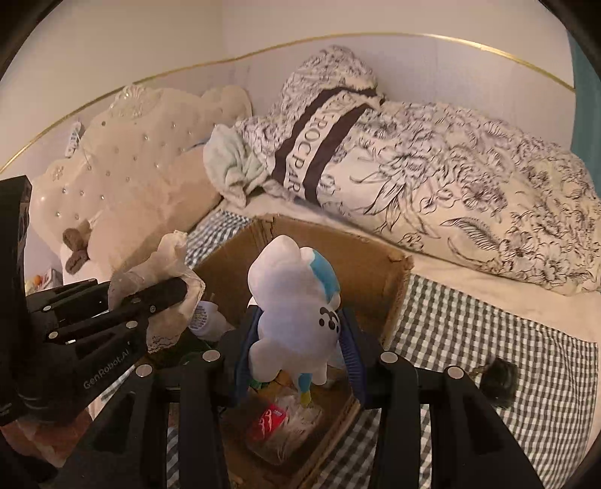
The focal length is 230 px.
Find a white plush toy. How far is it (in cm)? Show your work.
Position in the image: (295, 287)
Edges: (259, 319), (339, 319)
Size in the image = 339 - 259 = 80 px
Physical size ≈ 3.6 cm
Distance from the camera = focal length × physical size / size in the image = 230 × 3.6 / 80 = 10.3 cm
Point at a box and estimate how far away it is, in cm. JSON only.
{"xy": [372, 270], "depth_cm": 28.0}
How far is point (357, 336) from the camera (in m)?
0.092
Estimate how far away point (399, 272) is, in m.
0.249
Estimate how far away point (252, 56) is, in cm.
112.1
